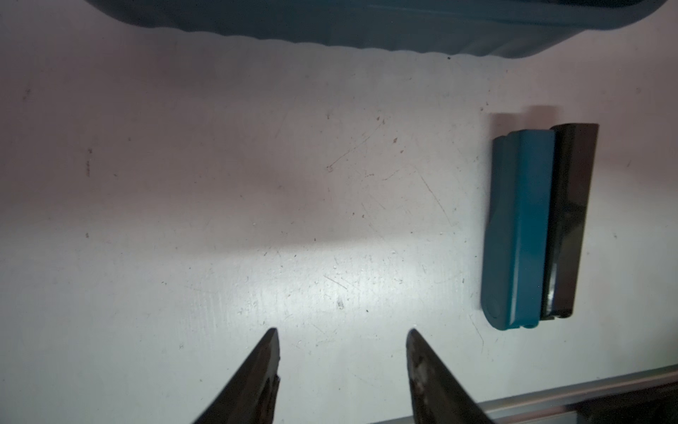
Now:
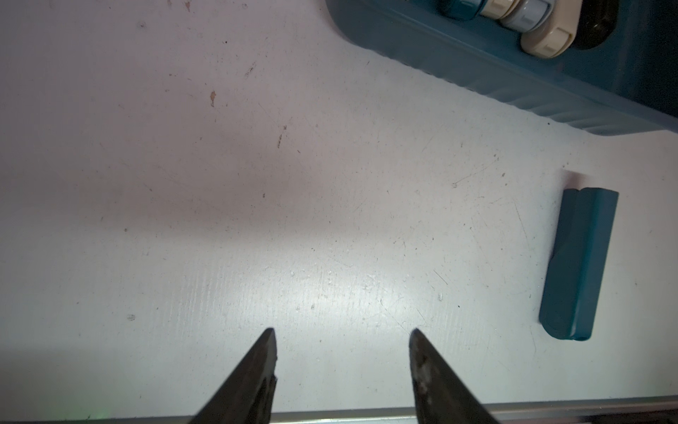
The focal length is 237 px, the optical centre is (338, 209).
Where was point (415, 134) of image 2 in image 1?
[262, 117]
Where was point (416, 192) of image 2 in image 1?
[279, 188]
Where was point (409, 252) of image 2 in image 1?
[287, 262]
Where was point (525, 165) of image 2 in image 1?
[425, 121]
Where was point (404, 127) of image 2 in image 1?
[245, 113]
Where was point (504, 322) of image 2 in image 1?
[433, 317]
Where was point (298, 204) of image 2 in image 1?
[132, 236]
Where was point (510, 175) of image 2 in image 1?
[405, 138]
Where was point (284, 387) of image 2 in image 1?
out of view
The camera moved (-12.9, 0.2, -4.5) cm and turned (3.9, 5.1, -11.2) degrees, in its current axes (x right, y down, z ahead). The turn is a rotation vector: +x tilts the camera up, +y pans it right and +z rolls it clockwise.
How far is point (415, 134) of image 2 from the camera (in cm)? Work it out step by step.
In image 1: (262, 117)
Lens distortion: small
With the camera's turn undone = (262, 117) rotated by (-3.9, -5.1, 11.2) degrees = (259, 118)
Shift in x = 259 - 415 = -156 px
Pixels from centre = 259 - 338 = -79 px
Depth = (focal length · move right - pixels from centre · move ahead) / shift = (237 · (-12.9) - (-79) · (-4.5)) / (-156) = (-3057.3 - 355.5) / (-156) = -3412.8 / (-156) = 21.9 cm
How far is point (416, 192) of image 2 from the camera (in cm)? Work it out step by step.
In image 1: (279, 188)
Lens distortion: small
With the camera's turn undone = (279, 188) rotated by (-3.9, -5.1, 11.2) degrees = (260, 190)
Shift in x = 260 - 416 = -156 px
Pixels from centre = 260 - 338 = -78 px
Depth = (focal length · move right - pixels from centre · move ahead) / shift = (237 · (-12.9) - (-78) · (-4.5)) / (-156) = (-3057.3 - 351) / (-156) = -3408.3 / (-156) = 21.8 cm
